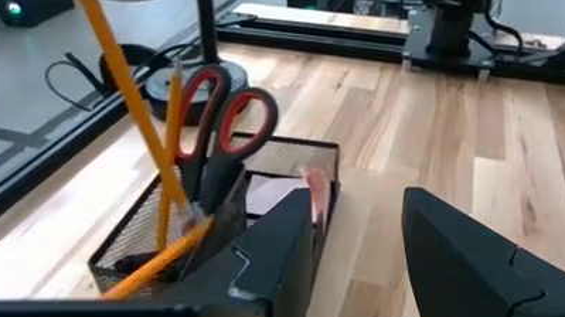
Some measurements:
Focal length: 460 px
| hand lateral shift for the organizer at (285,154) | left 4.8 centimetres |
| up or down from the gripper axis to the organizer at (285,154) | down |
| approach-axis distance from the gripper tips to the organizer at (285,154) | 30.4 centimetres |
